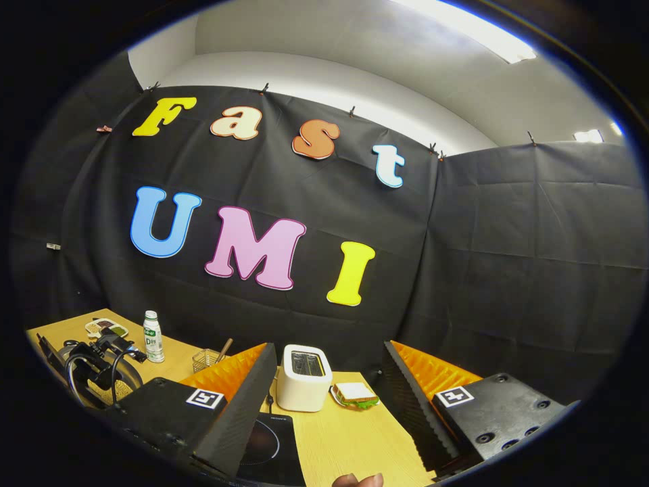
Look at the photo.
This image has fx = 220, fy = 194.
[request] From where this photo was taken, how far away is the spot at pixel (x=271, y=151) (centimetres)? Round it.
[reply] Approximately 87 cm.
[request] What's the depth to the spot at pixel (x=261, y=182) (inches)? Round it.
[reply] Its depth is about 34 in.
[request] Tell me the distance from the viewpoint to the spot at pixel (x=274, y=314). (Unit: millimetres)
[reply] 852 mm from the camera.
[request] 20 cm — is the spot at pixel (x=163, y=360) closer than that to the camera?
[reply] No
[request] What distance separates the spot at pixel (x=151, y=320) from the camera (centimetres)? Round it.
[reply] It's roughly 46 cm from the lens.
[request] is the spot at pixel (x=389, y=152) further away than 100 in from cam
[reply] No
